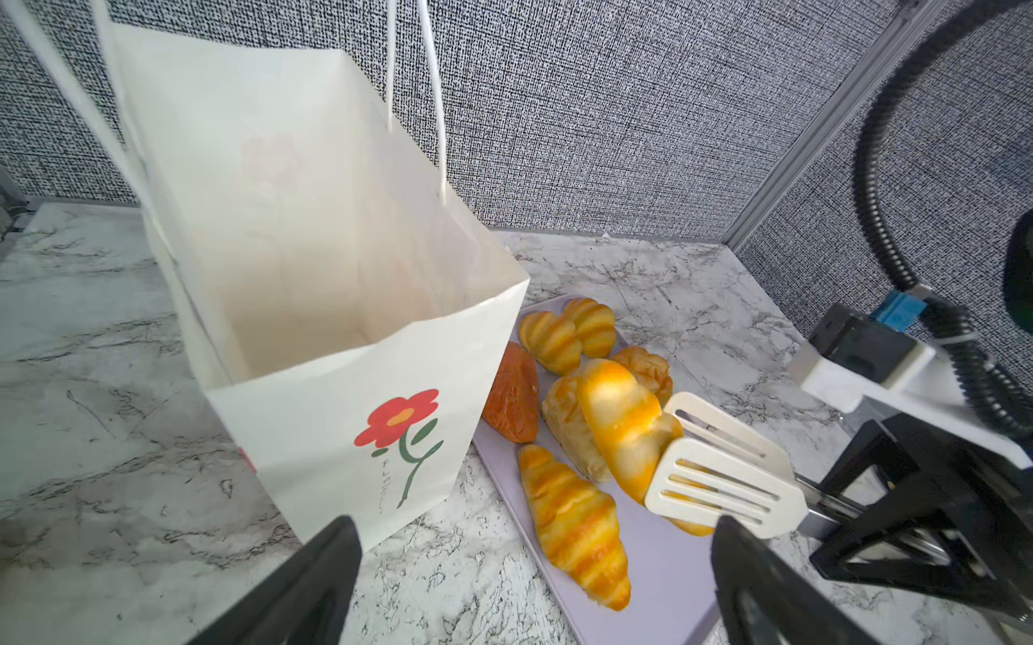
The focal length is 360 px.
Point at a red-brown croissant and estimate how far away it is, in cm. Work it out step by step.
Position in the image: (511, 402)
Opposite edges: (505, 437), (533, 357)
Size in the image = sqrt((533 - 505)**2 + (437 - 357)**2) = 85 px
True size ~ 9.8 cm
Depth = focal length * true size / size in the image = 360 * 9.8 / 85 = 41.5 cm
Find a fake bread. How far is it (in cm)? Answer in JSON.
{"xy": [576, 524], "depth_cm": 31.7}
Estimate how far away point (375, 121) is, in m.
0.22
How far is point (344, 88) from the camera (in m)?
0.24
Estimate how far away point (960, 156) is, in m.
0.56
